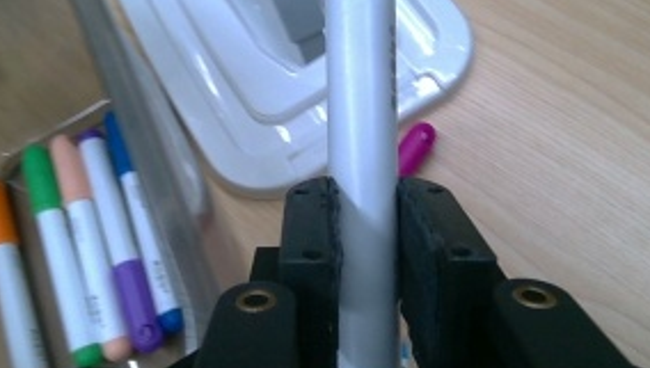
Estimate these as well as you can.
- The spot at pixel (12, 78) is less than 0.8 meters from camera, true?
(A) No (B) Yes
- B
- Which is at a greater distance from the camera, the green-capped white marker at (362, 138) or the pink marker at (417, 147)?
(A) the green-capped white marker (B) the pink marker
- B
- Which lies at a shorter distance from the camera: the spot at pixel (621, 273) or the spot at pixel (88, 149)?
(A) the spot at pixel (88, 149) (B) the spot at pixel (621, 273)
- B
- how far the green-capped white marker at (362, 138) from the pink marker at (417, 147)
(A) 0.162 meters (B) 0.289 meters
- A
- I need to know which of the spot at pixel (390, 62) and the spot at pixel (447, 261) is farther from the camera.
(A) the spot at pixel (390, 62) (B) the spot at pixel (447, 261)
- A
